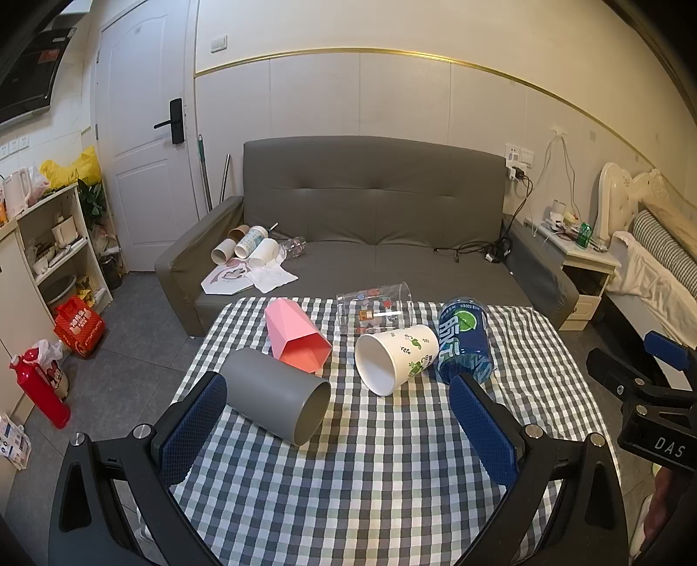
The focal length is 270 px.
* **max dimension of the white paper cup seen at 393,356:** 98 mm
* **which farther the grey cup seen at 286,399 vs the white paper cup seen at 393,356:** the white paper cup
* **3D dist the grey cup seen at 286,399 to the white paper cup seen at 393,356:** 111 mm
